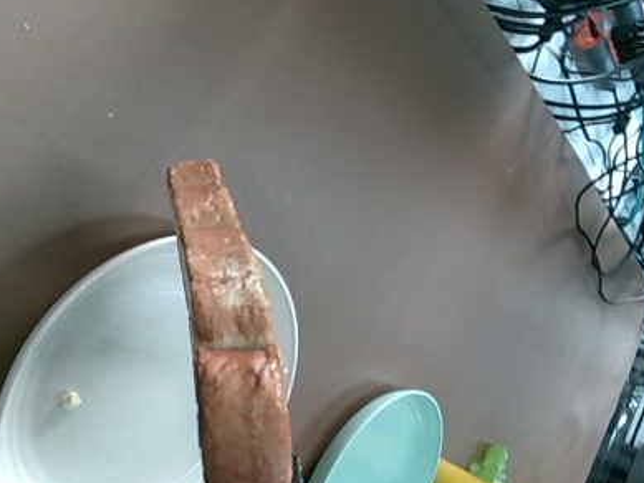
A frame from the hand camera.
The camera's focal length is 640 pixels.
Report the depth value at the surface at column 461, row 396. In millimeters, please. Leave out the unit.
719
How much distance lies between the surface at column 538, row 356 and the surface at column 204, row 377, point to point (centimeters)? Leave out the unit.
82.5
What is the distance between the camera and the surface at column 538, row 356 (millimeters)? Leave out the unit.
877
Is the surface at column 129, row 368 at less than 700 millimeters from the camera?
Yes
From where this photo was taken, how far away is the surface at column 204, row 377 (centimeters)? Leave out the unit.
12.7
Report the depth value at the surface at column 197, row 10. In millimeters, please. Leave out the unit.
331
